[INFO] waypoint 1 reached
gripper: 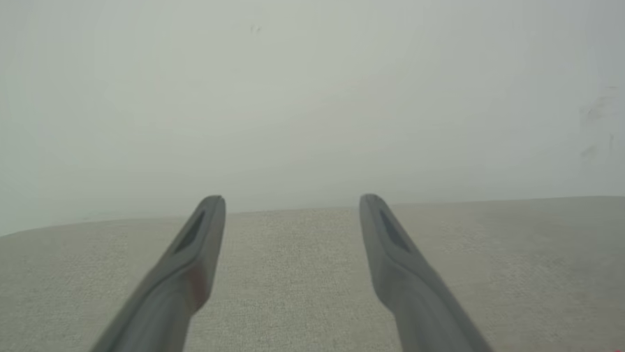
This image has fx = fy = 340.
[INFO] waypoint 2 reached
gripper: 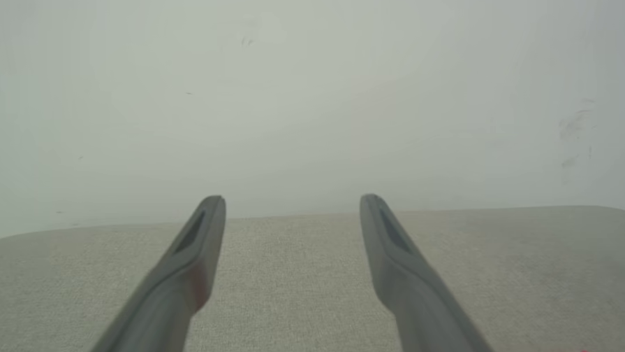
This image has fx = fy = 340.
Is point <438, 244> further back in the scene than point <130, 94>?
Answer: No
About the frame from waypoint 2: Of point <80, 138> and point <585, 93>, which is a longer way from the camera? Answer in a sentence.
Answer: Checking point <80, 138> against point <585, 93>, the farther from the camera turns out to be point <585, 93>.
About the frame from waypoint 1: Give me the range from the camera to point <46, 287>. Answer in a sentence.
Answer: Relative to the camera, point <46, 287> sits at a depth of 33 cm.
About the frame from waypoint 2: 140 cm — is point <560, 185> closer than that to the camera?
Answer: Yes
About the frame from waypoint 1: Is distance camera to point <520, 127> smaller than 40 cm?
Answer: No
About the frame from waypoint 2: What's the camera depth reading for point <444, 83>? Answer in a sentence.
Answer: Relative to the camera, point <444, 83> sits at a depth of 69 cm.
